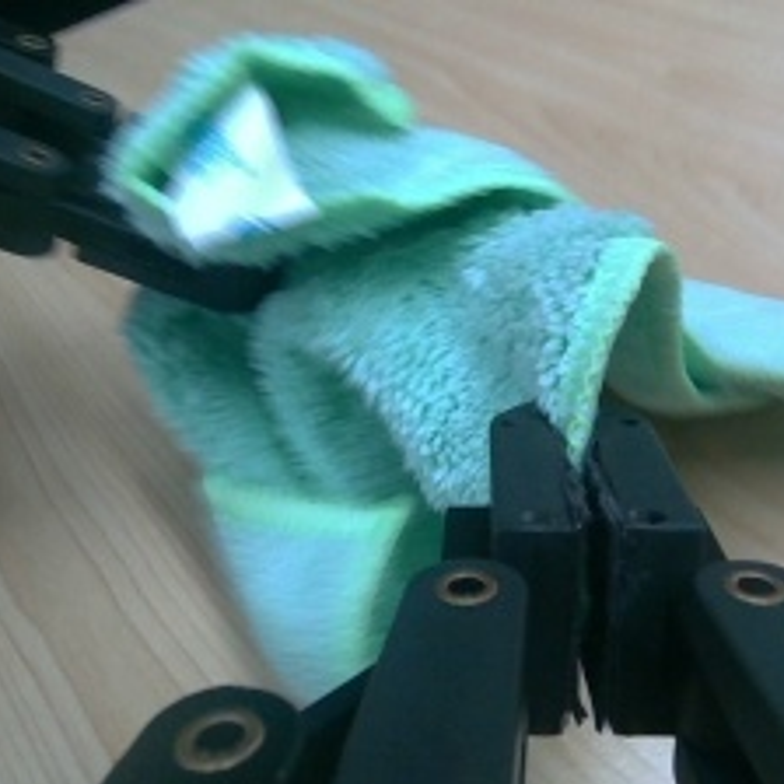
Please work out how wide the small white tag at pixel (236, 190) is. [mm] Return JSON.

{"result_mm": 22}

Distance of the towel at pixel (477, 295) from the lens? [mm] Return JSON.

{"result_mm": 126}

